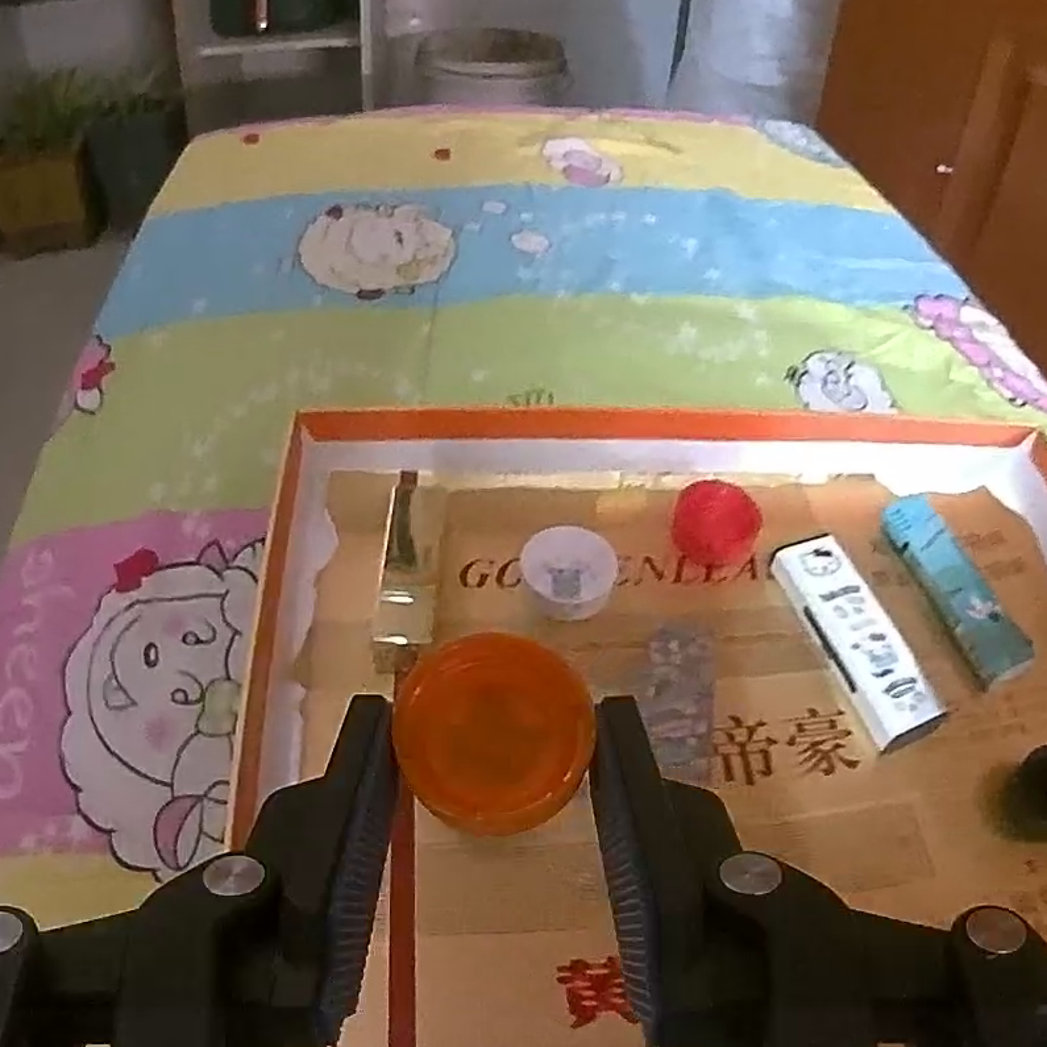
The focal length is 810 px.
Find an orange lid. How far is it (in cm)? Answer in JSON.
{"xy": [495, 732], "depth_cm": 11.7}
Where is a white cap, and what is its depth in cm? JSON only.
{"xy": [566, 572], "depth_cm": 25.3}
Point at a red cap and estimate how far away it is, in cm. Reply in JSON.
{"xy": [717, 522], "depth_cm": 27.0}
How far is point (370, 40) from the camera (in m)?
1.214
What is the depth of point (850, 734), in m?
0.228
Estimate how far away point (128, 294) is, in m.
0.390
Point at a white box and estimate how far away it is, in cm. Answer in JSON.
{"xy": [859, 643], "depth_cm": 23.7}
